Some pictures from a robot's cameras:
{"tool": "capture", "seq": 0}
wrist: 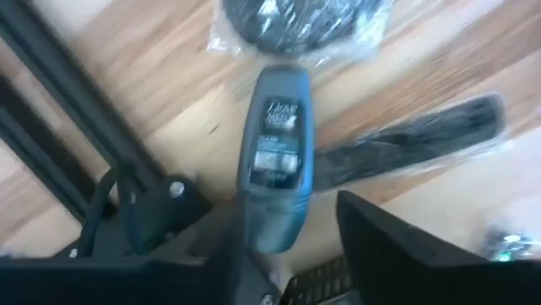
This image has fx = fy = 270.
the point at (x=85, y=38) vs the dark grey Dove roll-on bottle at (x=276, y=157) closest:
The dark grey Dove roll-on bottle at (x=276, y=157)
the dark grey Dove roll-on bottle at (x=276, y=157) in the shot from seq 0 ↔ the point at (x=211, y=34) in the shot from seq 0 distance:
9 centimetres
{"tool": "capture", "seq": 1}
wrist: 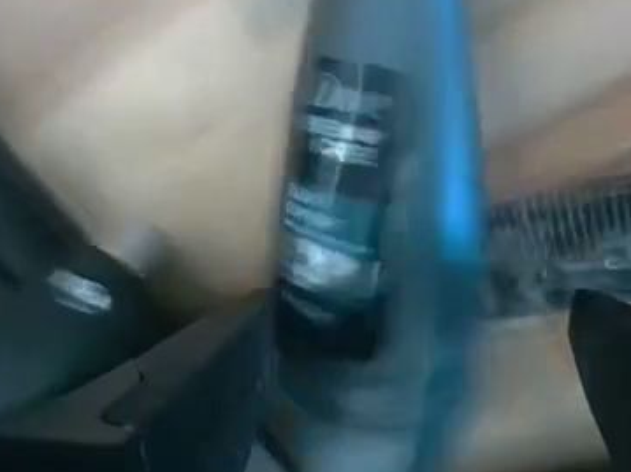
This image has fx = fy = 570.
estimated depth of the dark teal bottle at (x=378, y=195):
10 centimetres
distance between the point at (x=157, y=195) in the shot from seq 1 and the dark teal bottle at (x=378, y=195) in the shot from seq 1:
7 centimetres
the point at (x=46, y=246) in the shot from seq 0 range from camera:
24 centimetres
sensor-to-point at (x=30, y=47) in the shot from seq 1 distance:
14 centimetres
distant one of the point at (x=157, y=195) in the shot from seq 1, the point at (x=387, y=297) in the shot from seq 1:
The point at (x=157, y=195) in the shot from seq 1
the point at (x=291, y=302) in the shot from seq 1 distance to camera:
11 centimetres
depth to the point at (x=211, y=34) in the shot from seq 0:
17 centimetres
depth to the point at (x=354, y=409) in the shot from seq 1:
11 centimetres
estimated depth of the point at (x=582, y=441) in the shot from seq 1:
15 centimetres
